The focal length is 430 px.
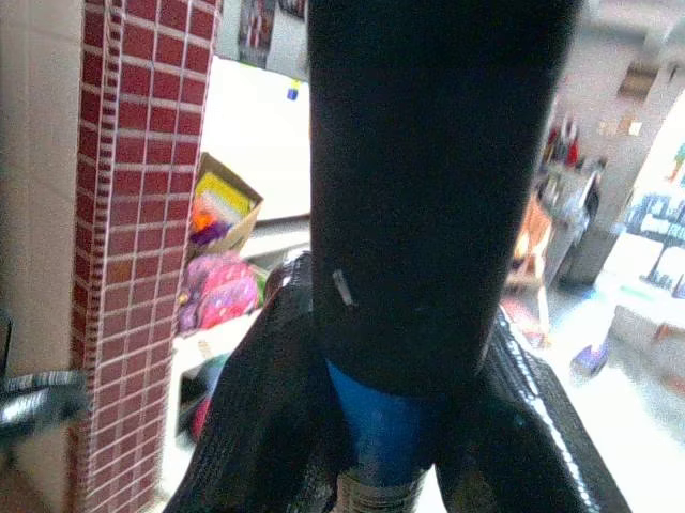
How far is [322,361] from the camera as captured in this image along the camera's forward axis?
0.062m

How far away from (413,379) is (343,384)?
1.0 cm

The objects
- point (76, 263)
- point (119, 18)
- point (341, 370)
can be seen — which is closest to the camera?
point (341, 370)

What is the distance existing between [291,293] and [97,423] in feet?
2.954

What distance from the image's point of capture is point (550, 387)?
0.200ft

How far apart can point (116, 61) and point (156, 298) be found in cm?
40.6

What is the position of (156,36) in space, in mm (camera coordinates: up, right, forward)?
(304, -266, 616)

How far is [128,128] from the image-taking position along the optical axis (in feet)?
2.073

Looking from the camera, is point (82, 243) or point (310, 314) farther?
point (82, 243)

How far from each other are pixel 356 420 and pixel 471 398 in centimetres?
1.7

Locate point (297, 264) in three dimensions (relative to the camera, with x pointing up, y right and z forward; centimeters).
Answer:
(-0.3, -0.8, 7.8)

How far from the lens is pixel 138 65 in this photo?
610 mm

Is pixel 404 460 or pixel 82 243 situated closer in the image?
pixel 404 460

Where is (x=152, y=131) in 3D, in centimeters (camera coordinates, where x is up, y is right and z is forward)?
(18.2, -29.4, 66.7)

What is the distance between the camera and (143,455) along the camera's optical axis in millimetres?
928

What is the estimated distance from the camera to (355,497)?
2.88 inches

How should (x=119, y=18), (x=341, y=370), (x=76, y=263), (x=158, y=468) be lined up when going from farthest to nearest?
1. (x=158, y=468)
2. (x=76, y=263)
3. (x=119, y=18)
4. (x=341, y=370)

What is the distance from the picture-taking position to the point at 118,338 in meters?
0.757

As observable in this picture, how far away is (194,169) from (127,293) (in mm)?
241

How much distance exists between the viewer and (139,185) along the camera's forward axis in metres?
0.683

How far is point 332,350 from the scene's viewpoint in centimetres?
6.0

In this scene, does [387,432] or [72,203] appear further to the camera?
[72,203]
